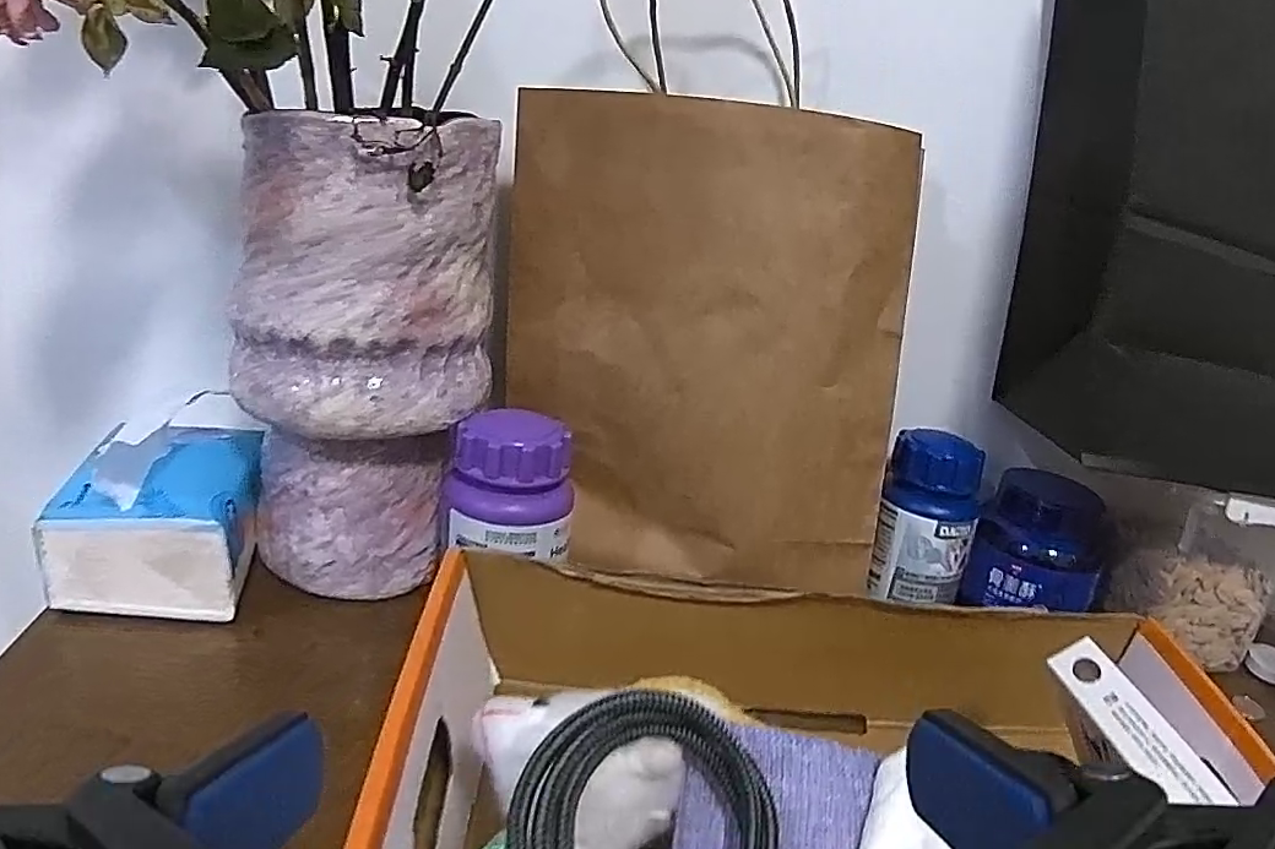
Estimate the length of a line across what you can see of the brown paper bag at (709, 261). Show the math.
Physical size ≈ 19.9 cm
Edges: (510, 242), (908, 280)
Size in pixels = √((908 − 510)² + (280 − 242)²) = 400 px
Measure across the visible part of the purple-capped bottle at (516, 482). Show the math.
Physical size ≈ 5.7 cm
Edges: (448, 474), (571, 489)
Size in pixels = √((571 − 448)² + (489 − 474)²) = 124 px
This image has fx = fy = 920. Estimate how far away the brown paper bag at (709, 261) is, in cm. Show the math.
Depth = focal length × physical size / size in pixels = 920 × 19.9 / 400 = 45.8 cm
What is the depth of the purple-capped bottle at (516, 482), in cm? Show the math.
Depth = focal length × physical size / size in pixels = 920 × 5.7 / 124 = 42.3 cm
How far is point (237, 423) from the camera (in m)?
0.494
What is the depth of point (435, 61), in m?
0.445
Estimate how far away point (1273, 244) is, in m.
0.366
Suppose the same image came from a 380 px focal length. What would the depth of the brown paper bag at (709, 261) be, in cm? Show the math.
Depth = focal length × physical size / size in pixels = 380 × 19.9 / 400 = 18.9 cm
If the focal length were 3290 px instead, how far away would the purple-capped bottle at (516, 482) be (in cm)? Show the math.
Depth = focal length × physical size / size in pixels = 3290 × 5.7 / 124 = 151.2 cm
